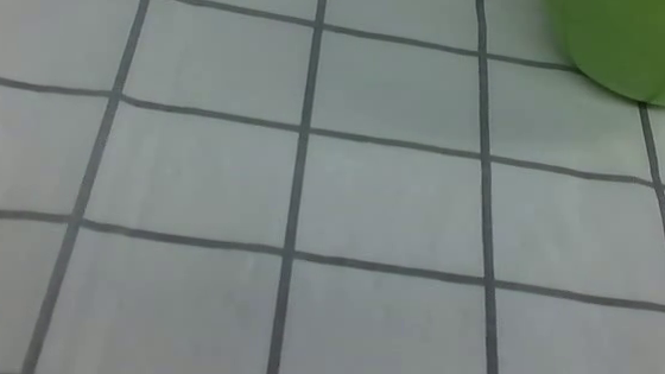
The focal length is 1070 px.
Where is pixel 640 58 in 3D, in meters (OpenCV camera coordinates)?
(0.083, -0.034, 0.282)

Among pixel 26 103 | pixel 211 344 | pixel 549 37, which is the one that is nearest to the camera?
pixel 211 344

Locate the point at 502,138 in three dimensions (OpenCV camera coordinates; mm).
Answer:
(46, -13, 288)

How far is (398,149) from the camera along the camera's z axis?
0.279 m

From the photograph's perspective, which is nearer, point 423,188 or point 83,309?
point 83,309

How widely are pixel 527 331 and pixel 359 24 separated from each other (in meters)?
0.106

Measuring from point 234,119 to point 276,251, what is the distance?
1.64 inches

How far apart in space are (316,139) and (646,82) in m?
0.093

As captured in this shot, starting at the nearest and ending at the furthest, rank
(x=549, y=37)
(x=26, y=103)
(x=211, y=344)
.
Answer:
(x=211, y=344) → (x=26, y=103) → (x=549, y=37)

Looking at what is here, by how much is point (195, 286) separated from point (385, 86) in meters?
0.084

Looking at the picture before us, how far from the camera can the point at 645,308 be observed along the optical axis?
0.259 meters

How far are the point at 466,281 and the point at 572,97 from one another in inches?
3.04

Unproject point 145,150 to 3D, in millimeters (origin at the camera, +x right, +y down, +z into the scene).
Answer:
(-46, -9, 265)

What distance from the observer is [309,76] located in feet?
0.952

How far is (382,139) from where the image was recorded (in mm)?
280

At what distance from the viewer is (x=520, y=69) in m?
0.307

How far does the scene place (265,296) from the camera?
0.800ft

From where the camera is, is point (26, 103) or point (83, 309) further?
point (26, 103)

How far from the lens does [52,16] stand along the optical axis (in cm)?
28.9

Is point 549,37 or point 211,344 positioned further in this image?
point 549,37

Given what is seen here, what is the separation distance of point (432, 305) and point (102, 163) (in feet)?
0.281

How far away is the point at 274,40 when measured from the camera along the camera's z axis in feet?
0.973

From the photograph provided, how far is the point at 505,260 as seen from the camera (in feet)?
0.857
